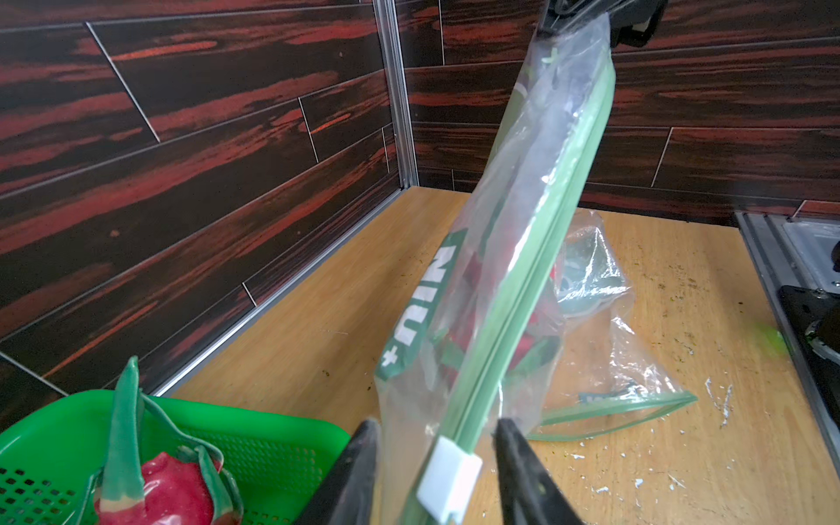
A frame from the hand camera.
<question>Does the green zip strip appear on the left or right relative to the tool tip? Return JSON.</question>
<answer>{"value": "right"}</answer>
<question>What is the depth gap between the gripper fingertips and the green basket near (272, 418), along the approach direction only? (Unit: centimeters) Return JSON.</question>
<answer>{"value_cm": 11.0}</answer>
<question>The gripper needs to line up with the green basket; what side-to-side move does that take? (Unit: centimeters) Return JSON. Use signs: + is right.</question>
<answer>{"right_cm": -13.7}</answer>
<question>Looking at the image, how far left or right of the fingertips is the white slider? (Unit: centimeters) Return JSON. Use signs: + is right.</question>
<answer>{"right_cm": 0.5}</answer>
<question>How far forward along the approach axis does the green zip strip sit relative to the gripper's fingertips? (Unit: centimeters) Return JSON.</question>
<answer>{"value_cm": 3.2}</answer>
